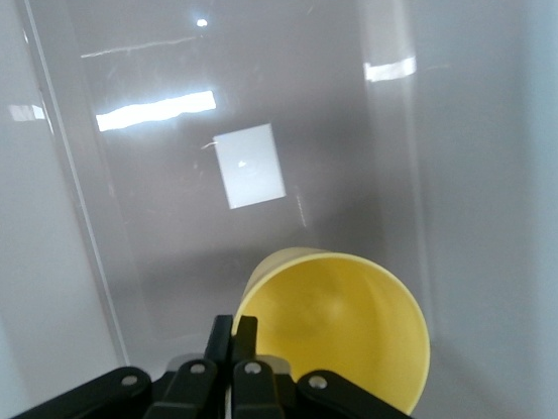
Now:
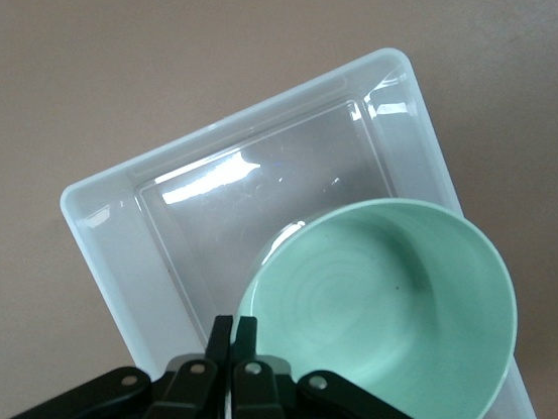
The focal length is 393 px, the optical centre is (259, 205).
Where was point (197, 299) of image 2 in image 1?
[81, 146]
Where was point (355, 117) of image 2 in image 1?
out of view
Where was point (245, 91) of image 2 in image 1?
out of view
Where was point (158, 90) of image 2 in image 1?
out of view
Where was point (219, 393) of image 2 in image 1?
on the gripper
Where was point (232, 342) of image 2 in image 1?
on the gripper
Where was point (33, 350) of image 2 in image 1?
out of view
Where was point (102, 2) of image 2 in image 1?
out of view
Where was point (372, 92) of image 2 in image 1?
out of view
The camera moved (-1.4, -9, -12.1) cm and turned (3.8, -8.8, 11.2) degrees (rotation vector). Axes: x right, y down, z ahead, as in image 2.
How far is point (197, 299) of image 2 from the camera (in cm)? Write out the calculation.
Match in image 1: (81, 146)
Lens distortion: small
Without the rotation = (81, 146) rotated by (-3.8, 8.8, -11.2) degrees = (145, 203)
Parallax in y = 203 - 299 = -96 px
Pixels from centre = 203 - 205 = -2 px
Depth = (focal length * move down - pixels from centre * move ahead) / parallax = (393 * (-9) - (-2) * (-12.1)) / (-96) = (-3537 - 24.2) / (-96) = -3561.2 / (-96) = 37.1 cm
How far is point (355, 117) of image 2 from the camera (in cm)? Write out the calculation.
Match in image 1: out of view, so can't triangulate
Estimated depth ~ 33.9 cm
